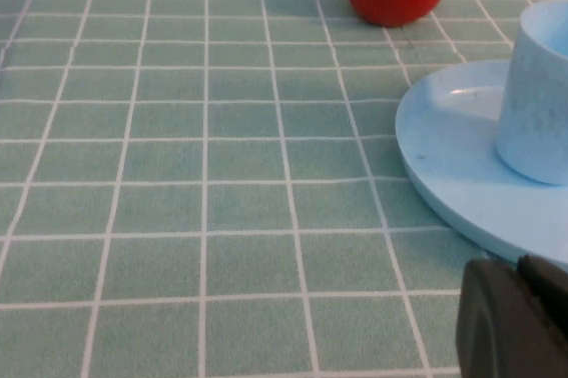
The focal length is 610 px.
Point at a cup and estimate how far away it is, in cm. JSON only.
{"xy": [547, 137], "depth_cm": 33.8}
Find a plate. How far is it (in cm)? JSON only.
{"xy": [513, 215], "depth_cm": 34.1}
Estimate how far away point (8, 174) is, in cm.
35.5
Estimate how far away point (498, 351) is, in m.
0.085
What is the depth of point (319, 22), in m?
0.519
